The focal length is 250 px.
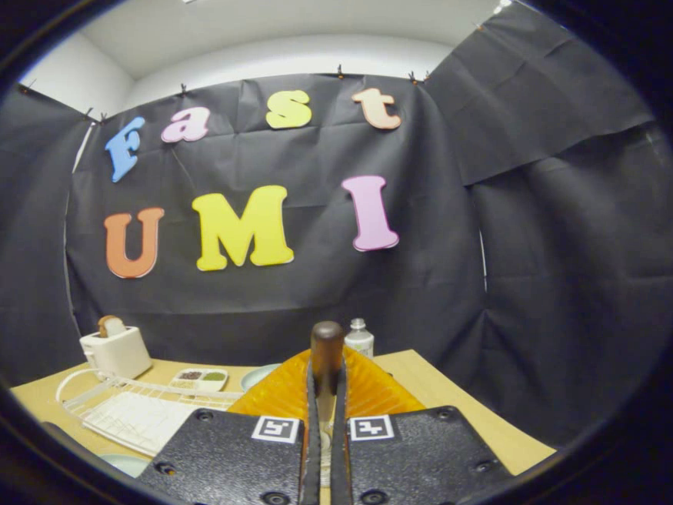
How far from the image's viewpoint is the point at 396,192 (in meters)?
0.892

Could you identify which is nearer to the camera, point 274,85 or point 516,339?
point 516,339

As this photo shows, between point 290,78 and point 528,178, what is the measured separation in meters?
1.151

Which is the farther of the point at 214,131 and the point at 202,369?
the point at 214,131

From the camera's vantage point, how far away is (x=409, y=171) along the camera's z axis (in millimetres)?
900

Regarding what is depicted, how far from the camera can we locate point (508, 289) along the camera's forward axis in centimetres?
71.9

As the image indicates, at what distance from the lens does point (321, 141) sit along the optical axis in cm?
91.6

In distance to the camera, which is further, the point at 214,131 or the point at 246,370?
the point at 214,131

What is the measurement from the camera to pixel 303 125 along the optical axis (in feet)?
2.980

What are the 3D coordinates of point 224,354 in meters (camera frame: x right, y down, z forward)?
(-0.402, 0.428, 0.765)

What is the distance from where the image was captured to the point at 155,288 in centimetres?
74.5

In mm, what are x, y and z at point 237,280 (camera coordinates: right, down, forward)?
(-345, 113, 814)

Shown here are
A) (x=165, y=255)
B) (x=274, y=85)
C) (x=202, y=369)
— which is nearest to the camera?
(x=202, y=369)

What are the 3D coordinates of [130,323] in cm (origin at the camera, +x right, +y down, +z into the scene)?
(-83.2, 33.7, 69.9)

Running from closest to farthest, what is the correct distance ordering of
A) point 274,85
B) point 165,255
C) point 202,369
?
1. point 202,369
2. point 165,255
3. point 274,85

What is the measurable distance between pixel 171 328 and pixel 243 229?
526mm

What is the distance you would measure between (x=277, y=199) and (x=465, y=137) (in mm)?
815

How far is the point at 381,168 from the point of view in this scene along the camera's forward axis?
0.900 meters

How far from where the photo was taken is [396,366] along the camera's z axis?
616mm

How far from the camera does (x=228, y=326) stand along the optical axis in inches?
30.79

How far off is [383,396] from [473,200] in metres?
0.994

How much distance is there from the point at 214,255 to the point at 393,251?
643 millimetres

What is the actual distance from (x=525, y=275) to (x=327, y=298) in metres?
0.701
